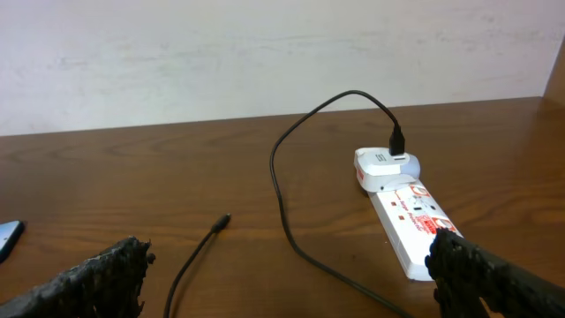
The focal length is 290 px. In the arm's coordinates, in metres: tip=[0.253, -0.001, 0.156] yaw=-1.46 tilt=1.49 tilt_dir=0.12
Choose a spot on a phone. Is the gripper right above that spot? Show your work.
Phone: pixel (14, 224)
Going straight down, the gripper lands: below the picture
Gap right in the picture ≈ -0.350 m
Gap up in the picture ≈ 0.202 m
Picture right, in the arm's axes = (cos(yaw), sin(yaw)) = (cos(-1.46), sin(-1.46)) = (0.111, -0.994)
Picture up, in the arm's axes = (-sin(yaw), cos(yaw)) = (0.994, 0.111)
Move = gap right · picture right + gap up · picture up = -0.350 · (0.111, -0.994) + 0.202 · (0.994, 0.111) = (0.162, 0.370) m
Target = tip + move = (0.253, -0.001) + (0.162, 0.370) = (0.415, 0.369) m
Distance to move = √(0.162² + 0.370²) = 0.404 m
Lined up (within 0.02 m)? 0.404 ≥ 0.02, so no
